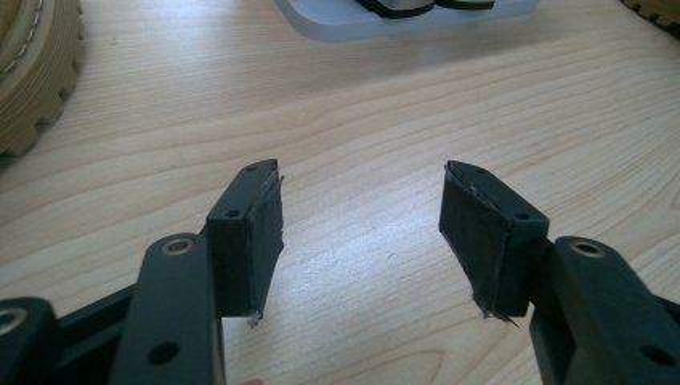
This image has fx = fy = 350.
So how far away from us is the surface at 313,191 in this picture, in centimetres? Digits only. 16.1
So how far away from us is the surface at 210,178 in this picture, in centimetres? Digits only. 15.4
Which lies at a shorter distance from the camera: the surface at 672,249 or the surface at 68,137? surface at 68,137
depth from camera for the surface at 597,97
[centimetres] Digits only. 25.4
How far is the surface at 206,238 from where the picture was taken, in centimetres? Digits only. 7.8
